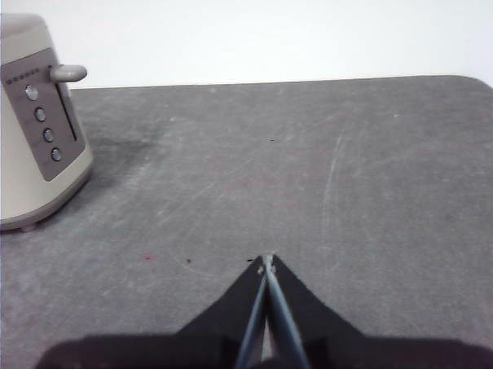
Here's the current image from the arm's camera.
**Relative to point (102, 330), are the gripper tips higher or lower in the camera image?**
The gripper tips are higher in the camera image.

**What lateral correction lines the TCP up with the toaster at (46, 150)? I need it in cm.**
21.1 cm to the left to line up with the toaster at (46, 150).

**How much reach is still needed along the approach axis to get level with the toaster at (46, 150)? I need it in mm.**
239 mm along the approach axis.

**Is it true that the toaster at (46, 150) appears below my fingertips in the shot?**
No.

